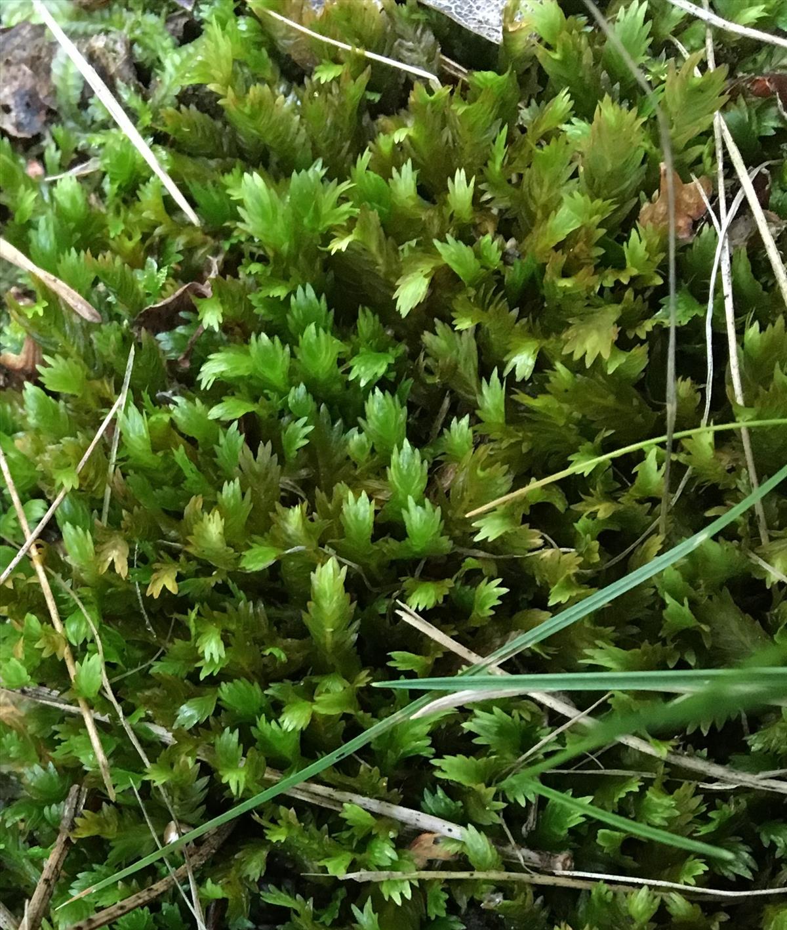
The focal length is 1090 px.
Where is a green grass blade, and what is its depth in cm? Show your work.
Location: (626, 822)
Edge pixels: (515, 776), (734, 860)
Span in pixels = √((734 − 515)² + (860 − 776)²) = 235 px
True span ≈ 1.7 cm
Depth = focal length × true span / span in pixels = 1090 × 1.7 / 235 = 7.9 cm
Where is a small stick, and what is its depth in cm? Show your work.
Location: (412, 818)
Edge pixels: (264, 776), (565, 863)
Span in pixels = √((565 − 264)² + (863 − 776)²) = 313 px
True span ≈ 2.8 cm
Depth = focal length × true span / span in pixels = 1090 × 2.8 / 313 = 9.8 cm
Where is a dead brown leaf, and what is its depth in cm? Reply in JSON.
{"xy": [171, 308], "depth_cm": 11.1}
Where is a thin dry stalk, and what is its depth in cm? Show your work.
Location: (730, 301)
Edge pixels: (704, 0), (764, 543)
Span in pixels = √((764 − 704)² + (543 − 0)²) = 546 px
True span ≈ 4.9 cm
Depth = focal length × true span / span in pixels = 1090 × 4.9 / 546 = 9.8 cm
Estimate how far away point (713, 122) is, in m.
0.105
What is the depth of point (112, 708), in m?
0.102
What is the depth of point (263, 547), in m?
0.099
